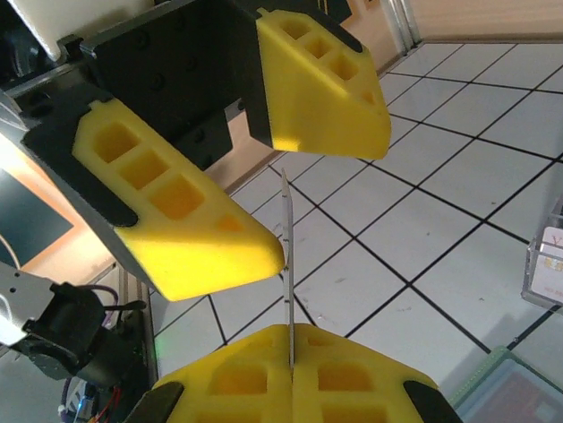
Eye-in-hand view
Between the spot at (x=519, y=233) and the spot at (x=106, y=252), the nearer to the camera turns out to be the spot at (x=519, y=233).
Relative to the camera, the spot at (x=208, y=64) sits at a depth of 14.2 centimetres.
For the spot at (x=235, y=355) versus the spot at (x=439, y=310), closer to the camera is the spot at (x=235, y=355).
Relative to the camera, the spot at (x=68, y=381) sits at a depth of 48.9 centimetres.
The direct distance between the spot at (x=439, y=310) and the spot at (x=208, y=64) works out to 28.4 centimetres.
